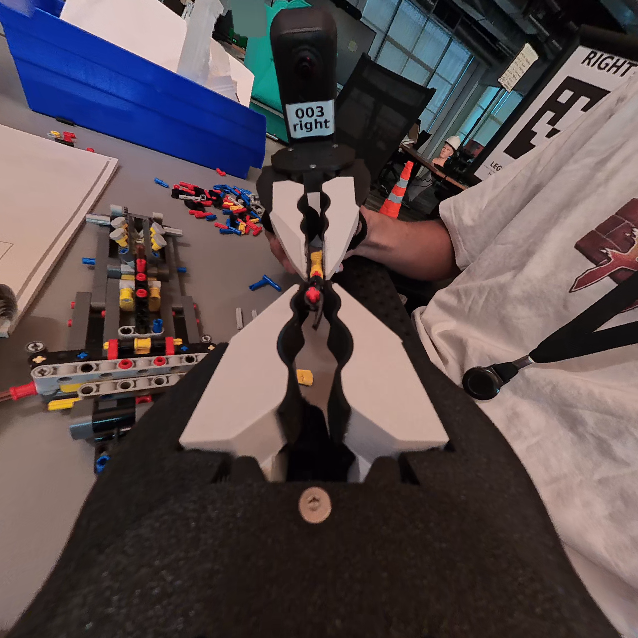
- Give me the range from the camera to pixel x=539, y=333. Measure in centimetres. A rough figure will do. Spell it out.
- twenty-six centimetres
- Estimate the real-world distance between pixel x=58, y=2 and pixel x=96, y=392. Measure in centimetres. A rough figure will do. Spell it out.
- sixty centimetres
- What's the 3D distance pixel x=539, y=333 to pixel x=458, y=458 (centimetres)? A rough figure will do. Spell it out.
- twenty-seven centimetres
- Please report the distance between the lens and pixel x=603, y=26. Measure in centimetres. A rough figure will do. Spell it out.
- three hundred thirty-nine centimetres
